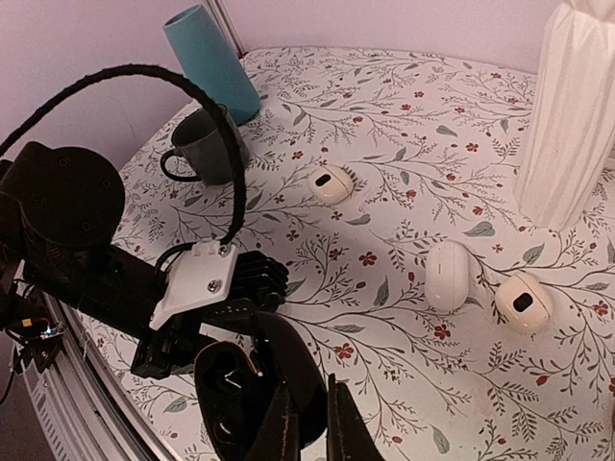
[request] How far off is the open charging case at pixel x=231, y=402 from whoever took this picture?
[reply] Approximately 96 millimeters.
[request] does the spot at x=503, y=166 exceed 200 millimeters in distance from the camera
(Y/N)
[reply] Y.
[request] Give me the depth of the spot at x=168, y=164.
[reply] Approximately 549 millimeters.
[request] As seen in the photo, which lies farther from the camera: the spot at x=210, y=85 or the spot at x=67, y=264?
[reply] The spot at x=210, y=85.
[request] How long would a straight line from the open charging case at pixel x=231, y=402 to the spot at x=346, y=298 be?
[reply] Approximately 221 millimeters.
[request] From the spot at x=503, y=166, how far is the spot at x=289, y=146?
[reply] Approximately 293 millimeters.
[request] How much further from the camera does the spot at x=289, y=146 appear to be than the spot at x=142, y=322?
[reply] Approximately 270 millimeters.
